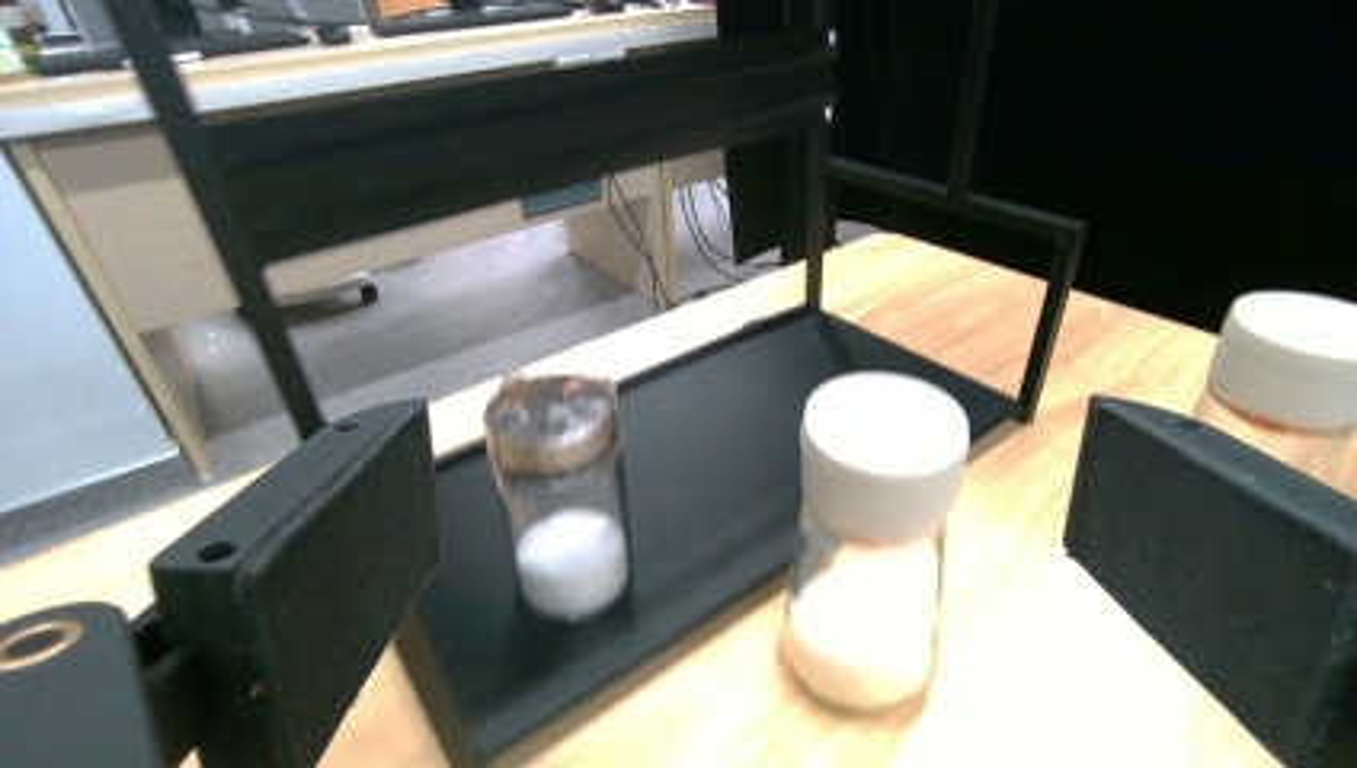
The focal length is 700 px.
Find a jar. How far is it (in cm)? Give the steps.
Position in the image: (884, 424)
Edges: (801, 530), (943, 553)
Size in pixels = √((943 - 801)² + (553 - 530)²) = 144 px
Physical size ≈ 5.0 cm
Depth = focal length · physical size / size in pixels = 700 · 5.0 / 144 = 24.3 cm
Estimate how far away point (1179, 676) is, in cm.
30.8
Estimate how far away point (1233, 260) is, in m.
0.717
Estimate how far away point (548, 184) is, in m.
0.362
